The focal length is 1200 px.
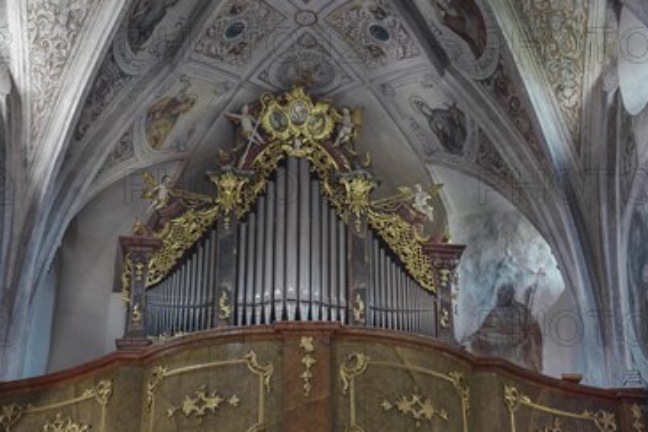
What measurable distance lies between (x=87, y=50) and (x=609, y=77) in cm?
630

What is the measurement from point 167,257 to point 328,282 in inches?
82.9

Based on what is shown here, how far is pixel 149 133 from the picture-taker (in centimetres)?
1660

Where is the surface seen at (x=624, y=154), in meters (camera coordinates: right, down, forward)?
(3.49, -0.71, 14.07)

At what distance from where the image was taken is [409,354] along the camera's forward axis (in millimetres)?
12111

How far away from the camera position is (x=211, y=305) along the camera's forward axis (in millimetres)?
14677

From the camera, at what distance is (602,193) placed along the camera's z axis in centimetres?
1453

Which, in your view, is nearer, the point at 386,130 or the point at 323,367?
the point at 323,367

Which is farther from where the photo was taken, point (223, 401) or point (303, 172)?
point (303, 172)

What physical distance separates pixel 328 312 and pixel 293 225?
1.37 meters

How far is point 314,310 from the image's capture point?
14.4m

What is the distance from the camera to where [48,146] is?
14772mm

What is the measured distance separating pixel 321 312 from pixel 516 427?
303 cm

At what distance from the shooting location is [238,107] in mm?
17409

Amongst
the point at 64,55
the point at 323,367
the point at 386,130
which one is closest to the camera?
the point at 323,367

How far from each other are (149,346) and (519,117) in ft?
18.7

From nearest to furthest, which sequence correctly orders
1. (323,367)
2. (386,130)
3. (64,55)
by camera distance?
(323,367) < (64,55) < (386,130)

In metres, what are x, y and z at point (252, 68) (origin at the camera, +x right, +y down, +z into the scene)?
(-1.01, -2.08, 16.95)

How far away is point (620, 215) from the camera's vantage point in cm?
1415

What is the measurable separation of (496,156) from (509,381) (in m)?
4.34

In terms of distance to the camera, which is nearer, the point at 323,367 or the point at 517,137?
the point at 323,367

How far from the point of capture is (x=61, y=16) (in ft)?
47.5

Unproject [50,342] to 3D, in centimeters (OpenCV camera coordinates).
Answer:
(-378, 175, 1652)
